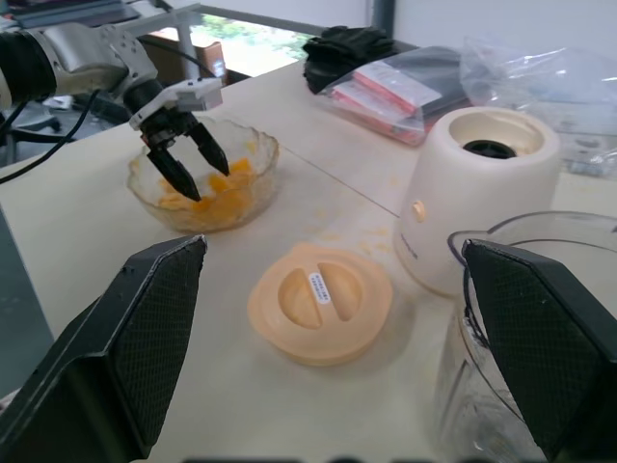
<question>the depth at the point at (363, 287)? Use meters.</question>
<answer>Approximately 0.349 m.</answer>
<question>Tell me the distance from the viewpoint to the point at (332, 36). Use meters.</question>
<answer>Approximately 0.706 m.</answer>
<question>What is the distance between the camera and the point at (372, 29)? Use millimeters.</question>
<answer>Approximately 728 mm.</answer>
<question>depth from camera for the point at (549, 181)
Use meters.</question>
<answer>Approximately 0.287 m.</answer>
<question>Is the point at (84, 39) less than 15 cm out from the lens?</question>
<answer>Nope.</answer>
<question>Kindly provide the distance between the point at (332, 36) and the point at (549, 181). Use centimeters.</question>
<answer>Approximately 54.7 cm.</answer>
